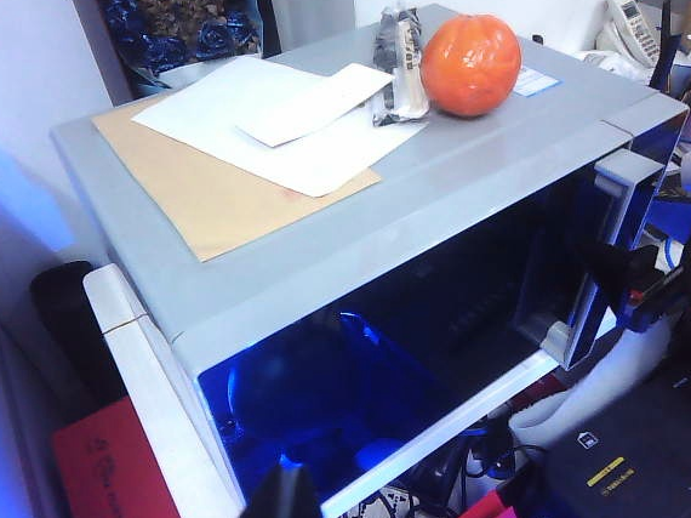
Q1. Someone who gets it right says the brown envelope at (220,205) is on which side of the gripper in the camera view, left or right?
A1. left

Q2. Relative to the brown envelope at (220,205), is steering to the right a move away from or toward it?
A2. away from

